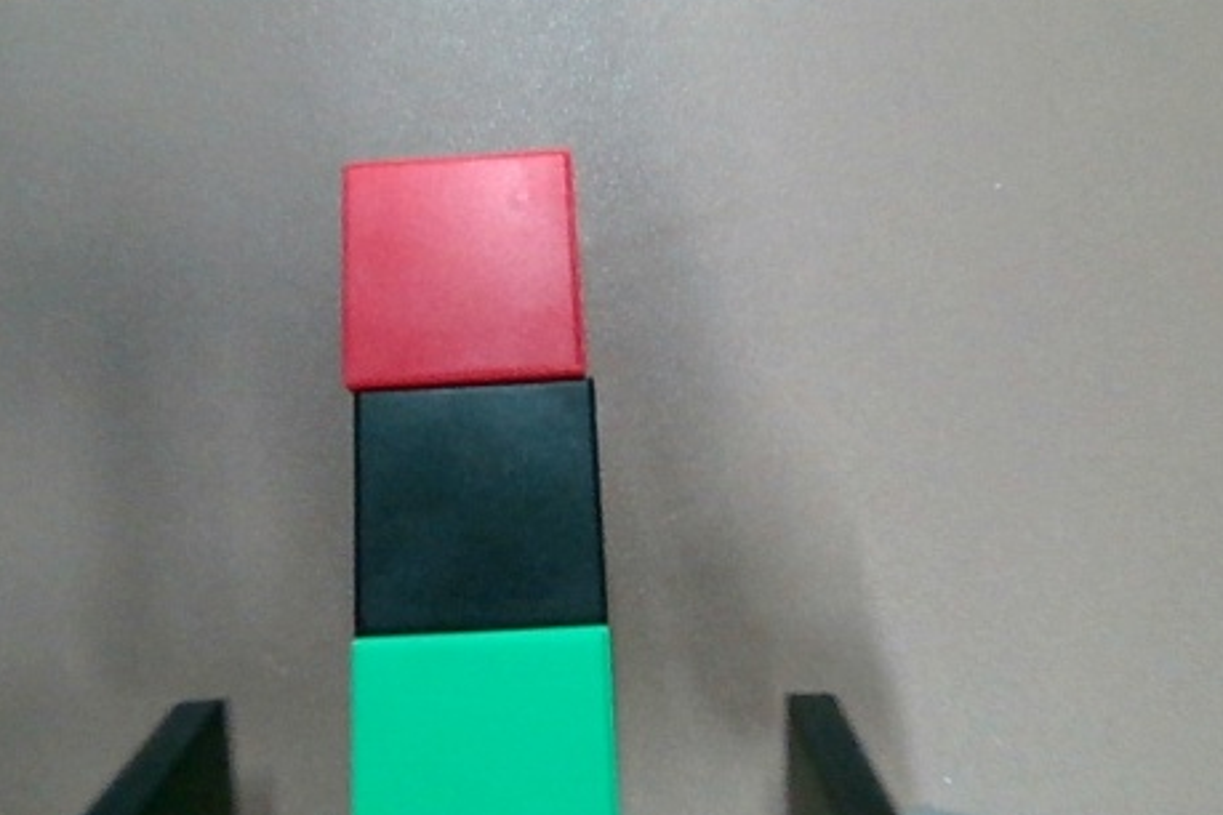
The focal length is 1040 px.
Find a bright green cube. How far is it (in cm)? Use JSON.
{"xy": [483, 731], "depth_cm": 12.7}
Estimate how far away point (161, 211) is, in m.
0.19
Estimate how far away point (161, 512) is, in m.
0.18
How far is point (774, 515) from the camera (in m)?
0.18
